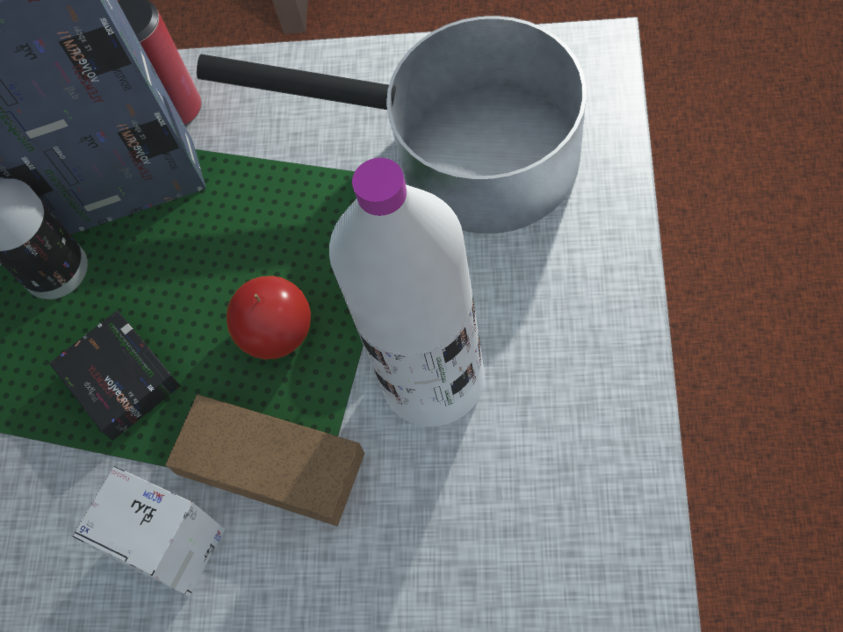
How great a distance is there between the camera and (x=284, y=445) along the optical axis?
836mm

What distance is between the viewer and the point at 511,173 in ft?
2.773

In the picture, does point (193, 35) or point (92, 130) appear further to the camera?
point (193, 35)

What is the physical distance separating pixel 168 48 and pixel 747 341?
1207 millimetres

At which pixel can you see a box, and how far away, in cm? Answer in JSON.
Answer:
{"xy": [114, 376], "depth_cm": 88.2}

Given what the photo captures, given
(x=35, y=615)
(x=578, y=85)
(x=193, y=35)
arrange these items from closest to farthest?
(x=35, y=615) < (x=578, y=85) < (x=193, y=35)

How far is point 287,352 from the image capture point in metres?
0.873

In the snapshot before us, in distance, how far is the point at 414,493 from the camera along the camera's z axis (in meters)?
0.838

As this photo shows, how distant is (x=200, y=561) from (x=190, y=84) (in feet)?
1.495

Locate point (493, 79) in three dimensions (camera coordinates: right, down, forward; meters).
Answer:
(0.068, -0.226, 0.989)

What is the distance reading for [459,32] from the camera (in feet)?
3.044

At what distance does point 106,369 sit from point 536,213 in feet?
1.304

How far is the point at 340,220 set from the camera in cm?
66.8

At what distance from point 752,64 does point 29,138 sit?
5.178 feet

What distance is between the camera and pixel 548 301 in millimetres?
898

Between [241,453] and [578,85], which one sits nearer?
[241,453]

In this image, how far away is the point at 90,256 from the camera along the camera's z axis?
968 millimetres

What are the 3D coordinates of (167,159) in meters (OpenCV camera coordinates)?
(-0.229, -0.141, 0.931)
